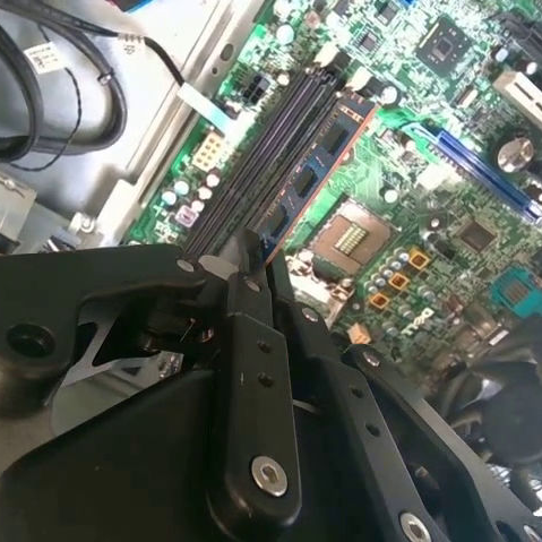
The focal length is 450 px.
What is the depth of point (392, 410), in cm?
10.1
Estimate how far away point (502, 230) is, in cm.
28.2
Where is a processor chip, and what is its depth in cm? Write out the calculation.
Location: (446, 44)
Endpoints: (427, 34), (461, 60)
Apparent size = sqrt((461 - 427)^2 + (60 - 34)^2) = 43 px
Physical size: about 2.3 cm
Distance = focal length * physical size / apparent size = 450 * 2.3 / 43 = 24.1 cm
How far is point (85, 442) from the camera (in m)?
0.063
